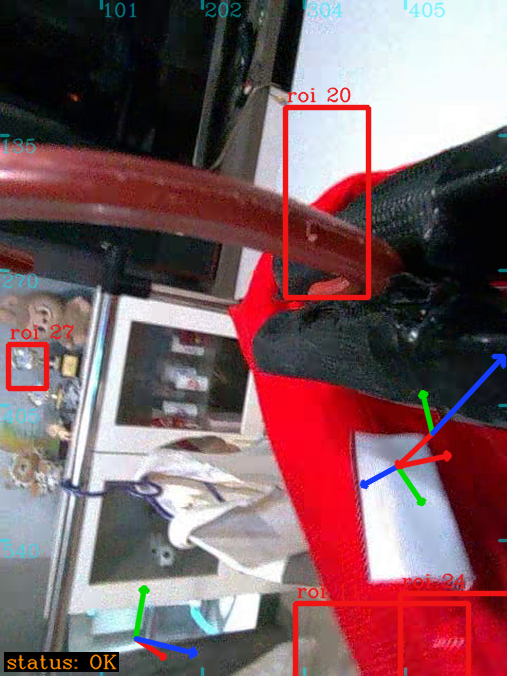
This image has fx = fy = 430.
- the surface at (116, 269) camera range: 466 mm
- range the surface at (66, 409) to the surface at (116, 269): 557 mm
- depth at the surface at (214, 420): 1014 mm
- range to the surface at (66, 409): 909 mm
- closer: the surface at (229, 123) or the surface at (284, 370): The surface at (284, 370)
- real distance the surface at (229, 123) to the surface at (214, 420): 756 mm
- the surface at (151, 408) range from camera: 968 mm
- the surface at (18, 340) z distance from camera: 1045 mm
